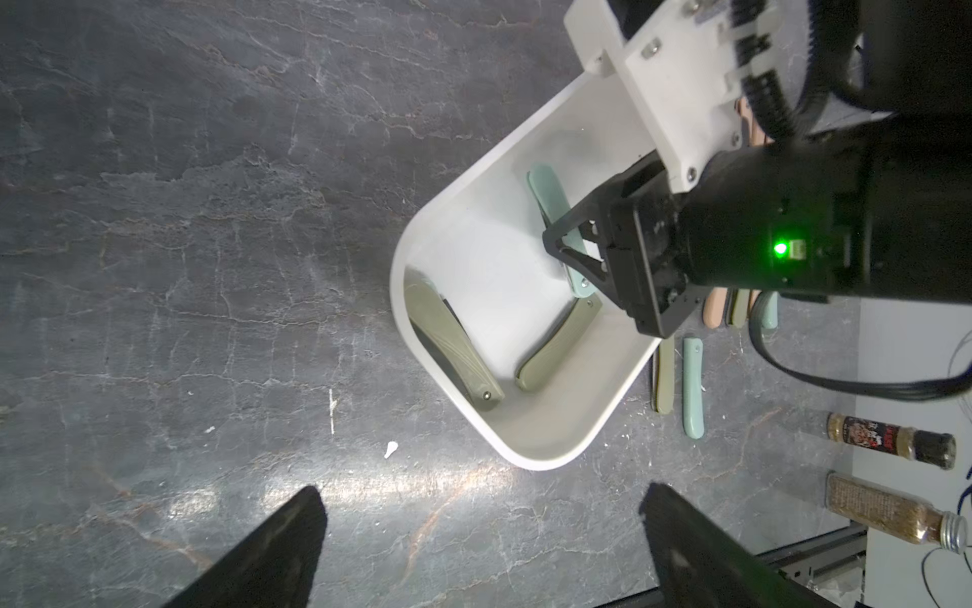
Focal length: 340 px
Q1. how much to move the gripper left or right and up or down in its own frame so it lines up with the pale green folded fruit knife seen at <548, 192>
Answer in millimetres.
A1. It's 48 mm to the right and 47 mm up.

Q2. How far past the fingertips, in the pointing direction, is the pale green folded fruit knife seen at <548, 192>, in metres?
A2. Estimated 0.188 m.

